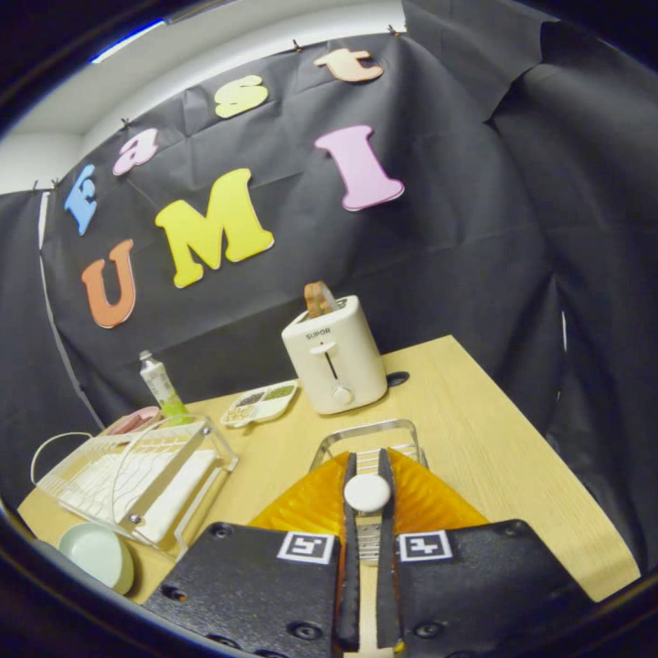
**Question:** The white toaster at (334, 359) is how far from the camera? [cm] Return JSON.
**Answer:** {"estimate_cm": 39.0}

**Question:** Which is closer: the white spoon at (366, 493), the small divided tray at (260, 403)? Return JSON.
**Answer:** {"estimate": "white spoon"}

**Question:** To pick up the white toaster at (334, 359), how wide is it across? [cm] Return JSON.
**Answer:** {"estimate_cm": 12.1}

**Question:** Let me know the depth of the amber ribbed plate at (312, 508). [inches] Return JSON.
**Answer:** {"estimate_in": 3.4}

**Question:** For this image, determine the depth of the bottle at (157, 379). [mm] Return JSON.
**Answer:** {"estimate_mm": 516}

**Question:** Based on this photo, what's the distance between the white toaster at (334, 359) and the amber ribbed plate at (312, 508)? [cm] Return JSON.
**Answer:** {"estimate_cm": 30.8}

